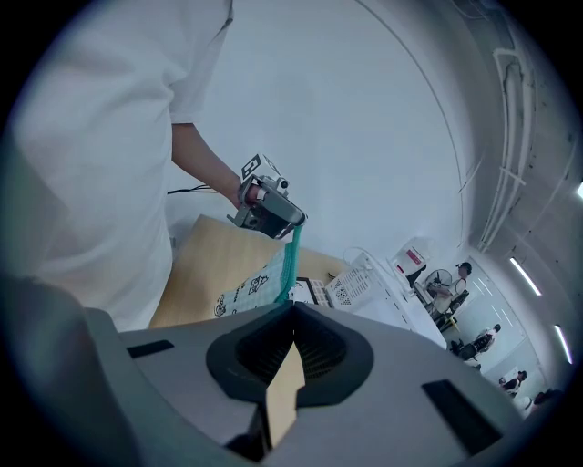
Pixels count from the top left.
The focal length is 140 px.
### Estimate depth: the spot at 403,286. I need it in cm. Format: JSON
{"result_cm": 39.6}

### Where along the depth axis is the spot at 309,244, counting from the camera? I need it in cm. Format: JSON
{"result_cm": 99.8}

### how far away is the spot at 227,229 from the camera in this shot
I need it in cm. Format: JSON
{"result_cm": 57.5}

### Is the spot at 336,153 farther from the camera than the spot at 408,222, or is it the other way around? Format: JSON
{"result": "spot at 408,222"}

